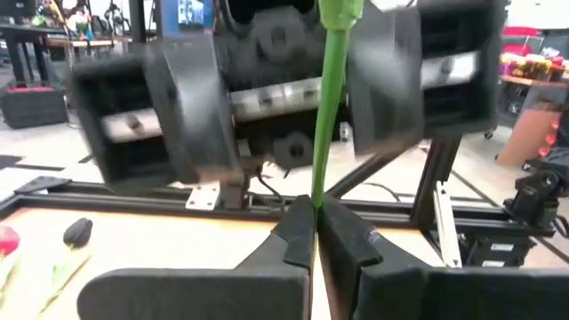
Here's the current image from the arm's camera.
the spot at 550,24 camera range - 3.62 m
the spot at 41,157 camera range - 2.52 m
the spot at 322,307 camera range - 0.37 m
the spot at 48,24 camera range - 3.43 m
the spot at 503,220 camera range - 0.61 m
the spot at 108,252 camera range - 0.42 m
